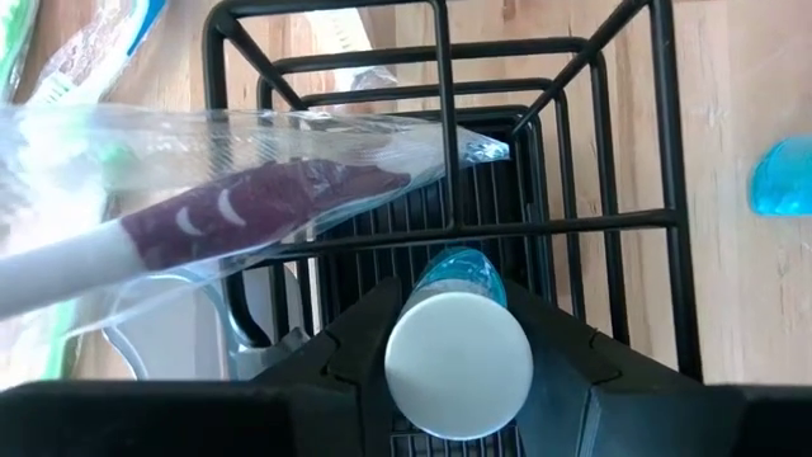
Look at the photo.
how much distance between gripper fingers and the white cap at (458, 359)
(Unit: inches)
1.9 inches.
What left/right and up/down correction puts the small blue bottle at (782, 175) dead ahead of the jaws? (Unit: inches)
Right 4.7 inches; up 1.0 inches.
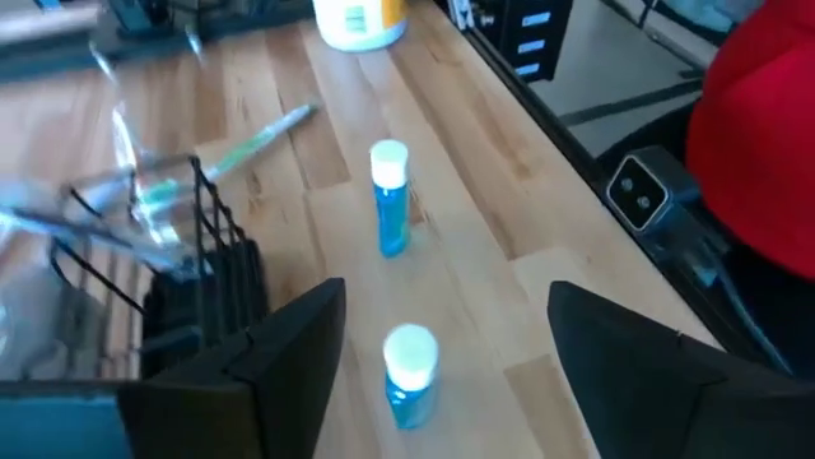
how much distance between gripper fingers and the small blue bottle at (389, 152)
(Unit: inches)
6.1 inches.
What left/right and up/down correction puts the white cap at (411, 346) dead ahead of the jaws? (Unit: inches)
Left 0.4 inches; down 2.0 inches.
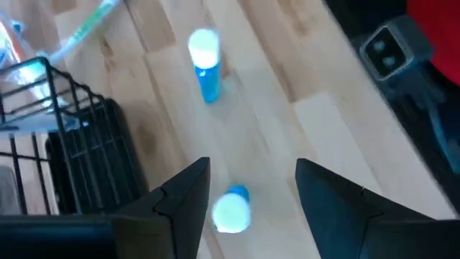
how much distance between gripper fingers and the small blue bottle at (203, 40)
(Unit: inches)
4.3 inches.
